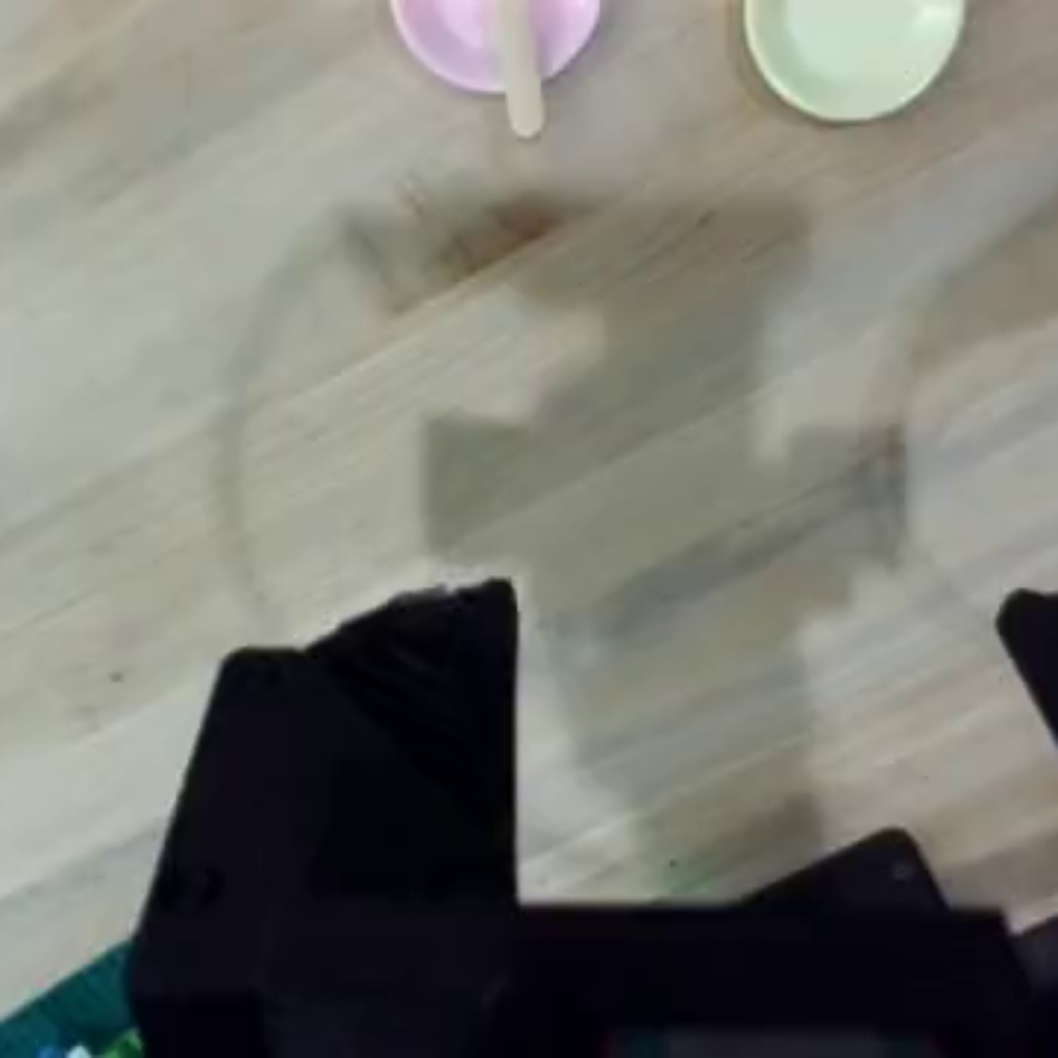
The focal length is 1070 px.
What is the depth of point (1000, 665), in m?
0.447
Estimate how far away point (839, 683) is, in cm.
44.9
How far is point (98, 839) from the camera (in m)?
0.468
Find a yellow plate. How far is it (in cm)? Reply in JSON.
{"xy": [853, 57], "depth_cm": 39.8}
